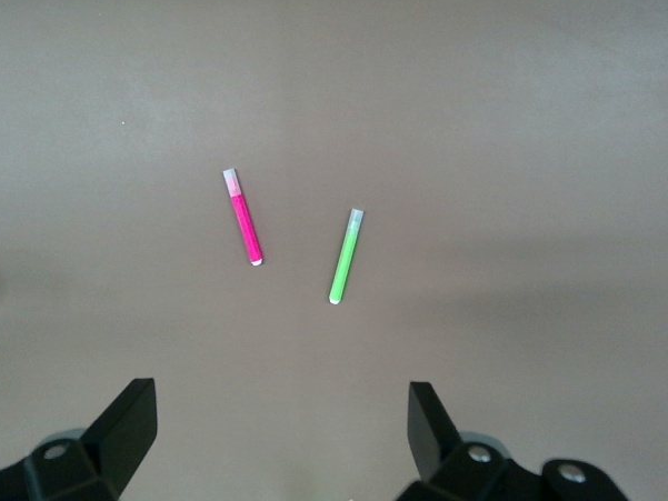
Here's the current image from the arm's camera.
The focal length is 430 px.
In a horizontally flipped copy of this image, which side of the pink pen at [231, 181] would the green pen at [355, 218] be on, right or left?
left

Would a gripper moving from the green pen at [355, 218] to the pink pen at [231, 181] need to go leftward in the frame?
yes

